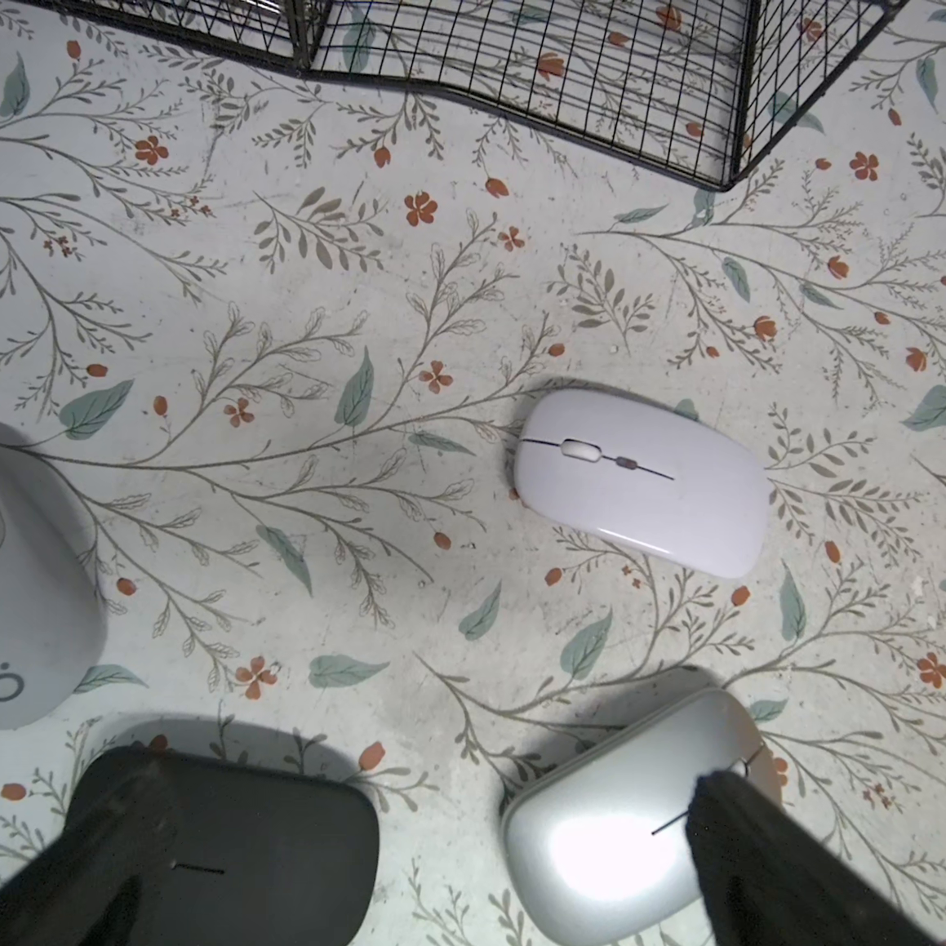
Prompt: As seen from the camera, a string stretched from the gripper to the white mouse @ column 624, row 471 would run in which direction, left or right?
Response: Right

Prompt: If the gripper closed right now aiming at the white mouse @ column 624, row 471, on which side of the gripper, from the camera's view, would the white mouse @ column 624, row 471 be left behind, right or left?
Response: Right

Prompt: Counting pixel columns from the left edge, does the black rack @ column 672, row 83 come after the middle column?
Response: Yes

